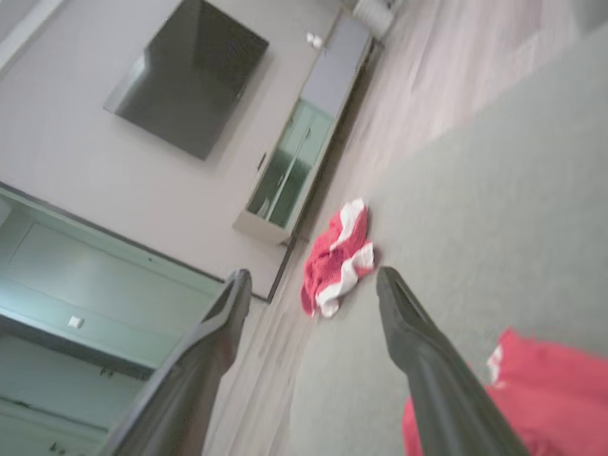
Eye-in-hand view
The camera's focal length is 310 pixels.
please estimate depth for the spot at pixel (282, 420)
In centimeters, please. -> 123.4 centimeters
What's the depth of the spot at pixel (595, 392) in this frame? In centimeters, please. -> 13.0 centimeters
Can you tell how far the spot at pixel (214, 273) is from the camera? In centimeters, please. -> 224.4 centimeters
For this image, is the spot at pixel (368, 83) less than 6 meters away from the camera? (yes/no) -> yes
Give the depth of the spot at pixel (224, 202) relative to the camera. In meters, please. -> 2.381 meters
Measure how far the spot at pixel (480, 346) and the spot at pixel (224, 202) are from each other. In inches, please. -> 90.6 inches
